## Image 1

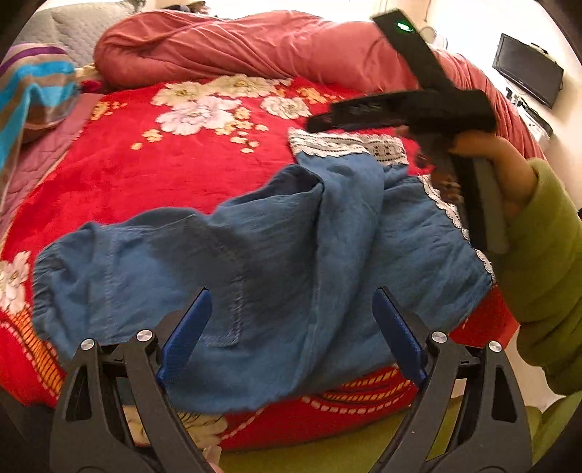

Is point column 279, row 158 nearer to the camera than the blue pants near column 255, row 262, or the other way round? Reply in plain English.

The blue pants near column 255, row 262, by the look of it.

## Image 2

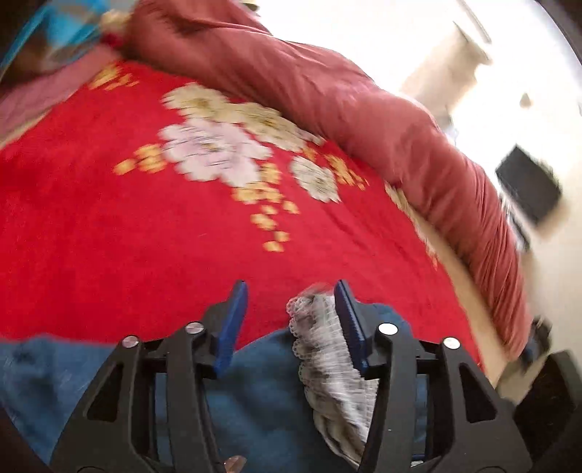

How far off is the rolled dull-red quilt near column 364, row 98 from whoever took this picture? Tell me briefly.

Around 52.0 centimetres.

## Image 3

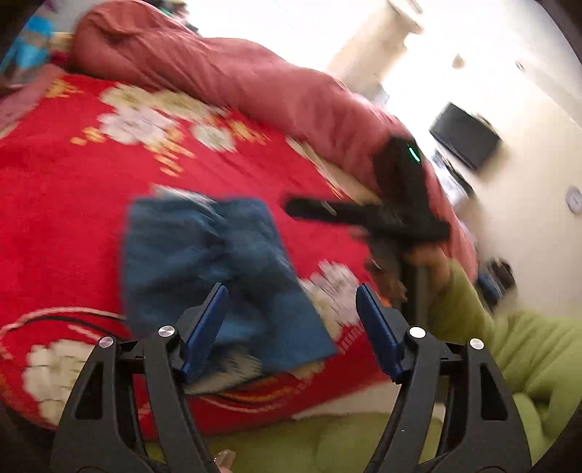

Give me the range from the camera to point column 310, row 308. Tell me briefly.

Around 24.5 centimetres.

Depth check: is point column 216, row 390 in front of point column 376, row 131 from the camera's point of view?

Yep

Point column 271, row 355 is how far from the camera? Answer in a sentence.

It's roughly 17.2 centimetres from the lens.

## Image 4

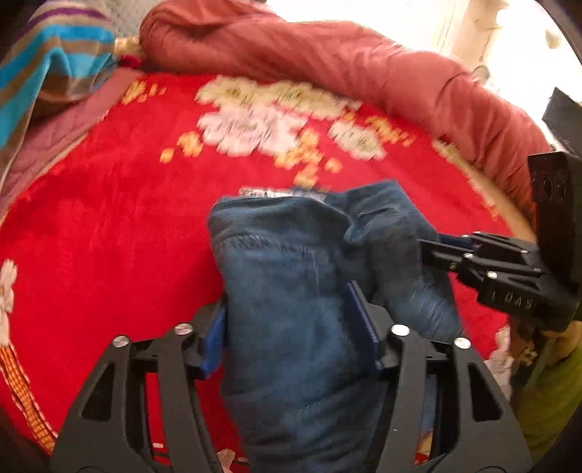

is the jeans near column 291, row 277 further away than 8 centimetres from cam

Yep

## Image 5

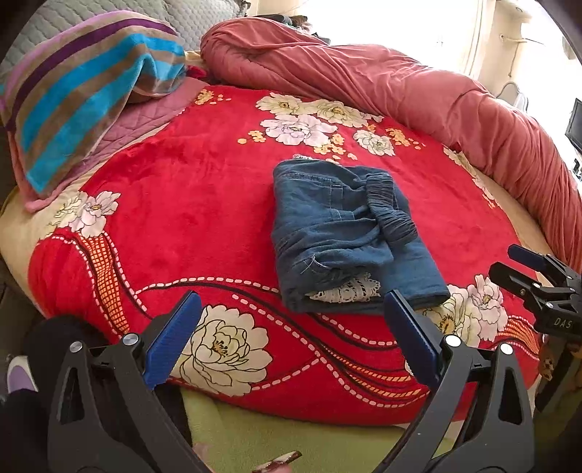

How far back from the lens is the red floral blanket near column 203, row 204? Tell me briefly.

26.7 centimetres, roughly.

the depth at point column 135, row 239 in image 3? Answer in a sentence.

It's roughly 15.9 centimetres from the lens.

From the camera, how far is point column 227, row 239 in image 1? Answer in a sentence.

It's 15.6 centimetres away.

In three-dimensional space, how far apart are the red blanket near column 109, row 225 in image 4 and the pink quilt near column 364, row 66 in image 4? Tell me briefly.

Looks like 59.2 centimetres.

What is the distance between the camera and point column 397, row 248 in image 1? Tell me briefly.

Around 20.4 centimetres.

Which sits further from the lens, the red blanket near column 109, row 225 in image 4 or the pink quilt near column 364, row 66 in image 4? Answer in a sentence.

The more distant is the pink quilt.

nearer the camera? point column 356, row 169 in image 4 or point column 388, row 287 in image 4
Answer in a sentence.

It's point column 388, row 287 in image 4.

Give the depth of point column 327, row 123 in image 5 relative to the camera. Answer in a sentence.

I'd say 48.2 centimetres.

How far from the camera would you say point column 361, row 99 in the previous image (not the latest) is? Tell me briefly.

Around 46.4 centimetres.

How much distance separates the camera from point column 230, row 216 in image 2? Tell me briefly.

22.3 centimetres.

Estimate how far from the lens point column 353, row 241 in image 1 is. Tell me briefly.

Estimated at 19.4 centimetres.

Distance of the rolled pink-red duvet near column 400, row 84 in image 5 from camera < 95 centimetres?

Yep

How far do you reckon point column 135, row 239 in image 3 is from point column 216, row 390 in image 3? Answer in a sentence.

They're about 13.8 centimetres apart.

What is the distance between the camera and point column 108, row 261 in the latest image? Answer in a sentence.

The camera is 18.5 centimetres from point column 108, row 261 in the latest image.

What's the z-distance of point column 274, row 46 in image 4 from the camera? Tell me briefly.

About 40.0 centimetres from the camera.

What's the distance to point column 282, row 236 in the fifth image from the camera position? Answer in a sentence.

The depth is 19.9 centimetres.

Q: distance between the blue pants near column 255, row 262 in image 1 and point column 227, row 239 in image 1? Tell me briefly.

Best guess: 2.6 centimetres.

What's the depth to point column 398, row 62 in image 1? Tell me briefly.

About 50.5 centimetres.

